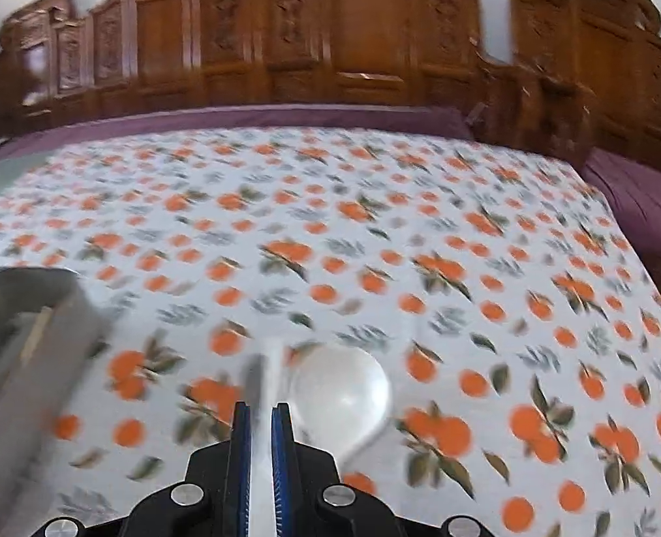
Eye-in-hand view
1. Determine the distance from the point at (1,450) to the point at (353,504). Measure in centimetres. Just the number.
22.1
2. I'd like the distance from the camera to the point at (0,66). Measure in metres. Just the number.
1.280
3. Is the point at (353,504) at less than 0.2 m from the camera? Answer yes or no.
yes
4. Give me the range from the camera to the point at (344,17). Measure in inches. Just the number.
43.3
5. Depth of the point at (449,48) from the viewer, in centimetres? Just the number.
108.3
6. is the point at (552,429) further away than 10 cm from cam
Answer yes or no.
yes
